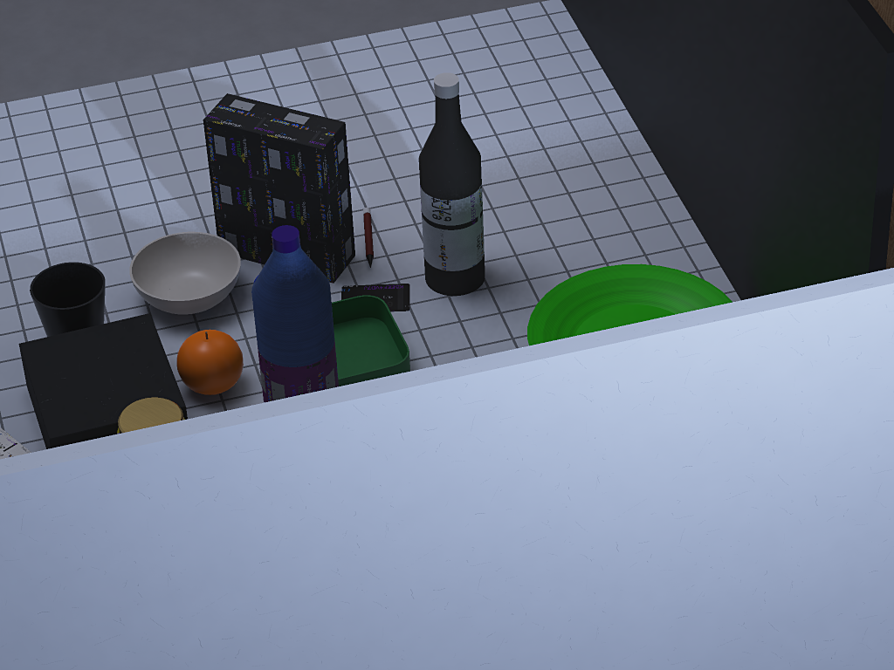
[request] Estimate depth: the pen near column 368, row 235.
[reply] 3.31 m
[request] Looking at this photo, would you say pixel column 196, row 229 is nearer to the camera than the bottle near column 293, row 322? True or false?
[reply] false
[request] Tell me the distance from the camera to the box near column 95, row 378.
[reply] 3.02 m
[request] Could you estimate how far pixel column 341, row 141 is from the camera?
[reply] 3.16 m
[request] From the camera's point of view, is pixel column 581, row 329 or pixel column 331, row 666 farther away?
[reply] pixel column 581, row 329
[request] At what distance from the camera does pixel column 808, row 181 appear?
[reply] 2.86 m
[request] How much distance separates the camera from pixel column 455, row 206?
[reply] 3.13 m
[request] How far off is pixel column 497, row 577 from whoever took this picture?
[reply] 2.35 m
